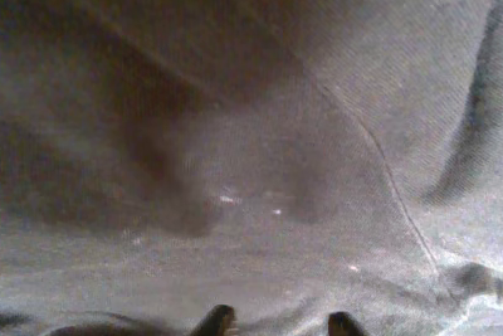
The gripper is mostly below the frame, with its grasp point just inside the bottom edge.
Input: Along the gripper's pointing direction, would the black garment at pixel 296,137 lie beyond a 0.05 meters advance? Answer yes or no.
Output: no
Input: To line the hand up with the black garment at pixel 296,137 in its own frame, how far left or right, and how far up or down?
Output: right 0.004 meters / up 0.038 meters
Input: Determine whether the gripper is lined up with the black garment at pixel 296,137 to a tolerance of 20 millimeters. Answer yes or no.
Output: no
